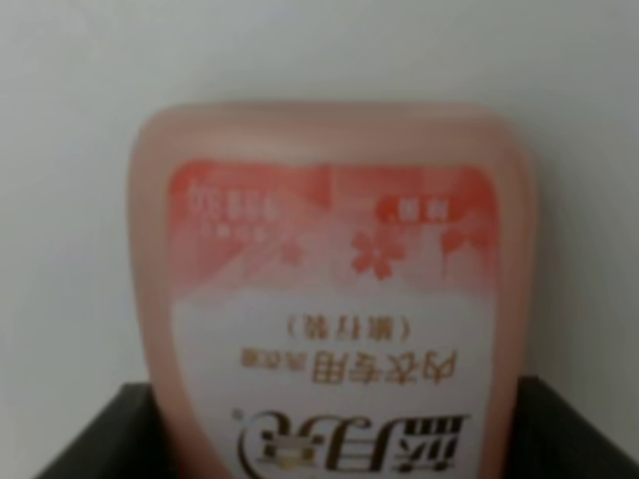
Question: Find the distance between the bottle near [332, 281] and the camera. Measure in cm. No need to be exact. Don't use digits.
Answer: Ten centimetres

Question: Guess how far point [121, 73] is from the lens. Measure in cm. No need to be exact. Don't use digits.
Answer: Thirteen centimetres

Question: Between the bottle near [332, 281] and point [404, 50], how far is it? Measure in cm. No need to be exact. Don't use digits.
Answer: Four centimetres

Question: I'd like the distance from the camera to point [319, 122]. Measure in cm. No need to be exact. Don't use digits.
Answer: Ten centimetres

